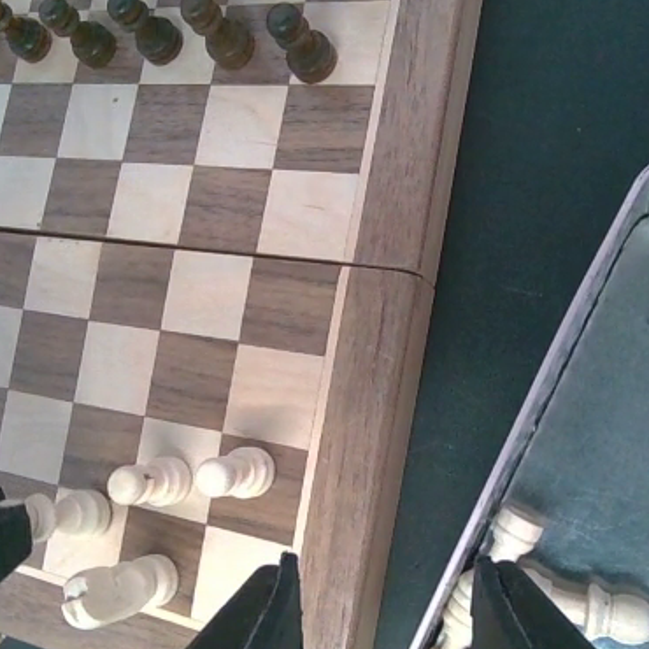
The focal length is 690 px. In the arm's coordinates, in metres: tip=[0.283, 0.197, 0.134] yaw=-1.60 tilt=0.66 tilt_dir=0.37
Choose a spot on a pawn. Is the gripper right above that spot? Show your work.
Pawn: pixel (313, 57)
Where the gripper would land: (485, 536)
Offset right in the picture ≈ -0.049 m
Offset up in the picture ≈ 0.146 m
Picture right, in the arm's axes = (cos(yaw), sin(yaw)) = (cos(-1.60), sin(-1.60)) = (-0.029, -1.000)
Picture up, in the arm's axes = (-sin(yaw), cos(yaw)) = (1.000, -0.029)
Move = offset right × picture right + offset up × picture up = -0.049 × (-0.029, -1.000) + 0.146 × (1.000, -0.029) = (0.147, 0.045) m
Target = tip + move = (0.283, 0.197) + (0.147, 0.045) = (0.430, 0.242) m
Length of the move = √(0.147² + 0.045²) = 0.154 m
Lined up (within 0.02 m)? 0.154 ≥ 0.02, so no
